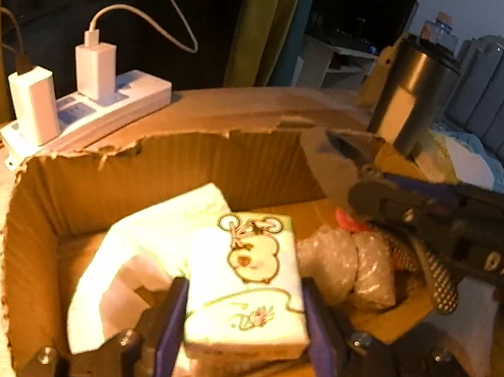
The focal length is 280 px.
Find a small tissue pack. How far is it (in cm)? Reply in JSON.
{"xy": [248, 286], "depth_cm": 10.5}
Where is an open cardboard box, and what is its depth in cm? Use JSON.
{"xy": [69, 204], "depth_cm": 14.1}
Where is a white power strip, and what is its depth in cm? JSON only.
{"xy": [92, 117], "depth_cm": 22.2}
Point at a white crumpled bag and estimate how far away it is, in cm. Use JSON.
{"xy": [152, 236], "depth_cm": 14.2}
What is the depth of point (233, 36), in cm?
74.3
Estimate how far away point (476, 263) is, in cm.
7.3
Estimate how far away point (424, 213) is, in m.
0.112
